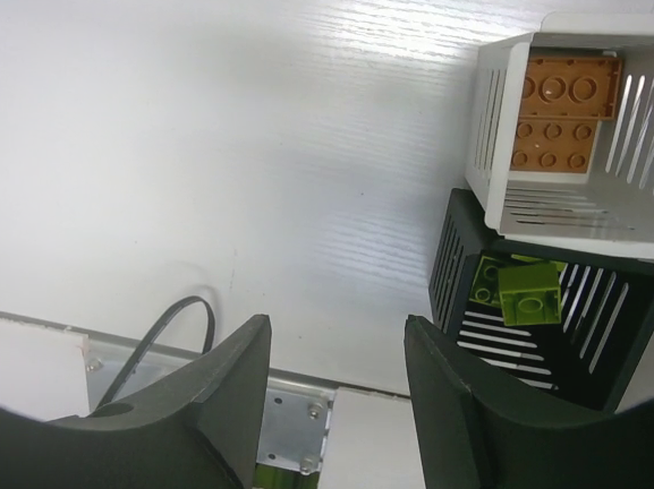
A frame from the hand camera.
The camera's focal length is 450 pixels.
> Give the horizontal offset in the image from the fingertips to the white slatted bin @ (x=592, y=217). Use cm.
Best guess: 11.9 cm right.
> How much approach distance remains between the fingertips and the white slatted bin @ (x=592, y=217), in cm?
The white slatted bin @ (x=592, y=217): 6.8 cm.
